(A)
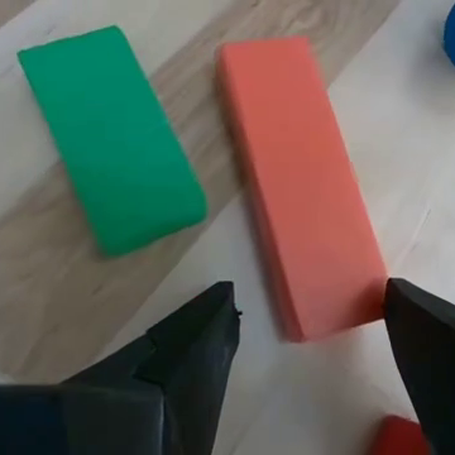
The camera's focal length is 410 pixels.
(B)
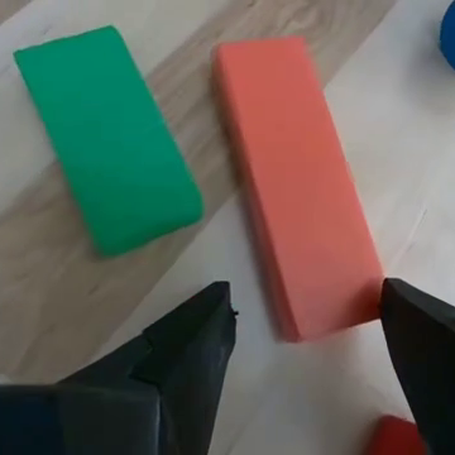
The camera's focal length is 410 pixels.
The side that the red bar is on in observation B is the right.
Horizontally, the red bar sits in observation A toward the right.
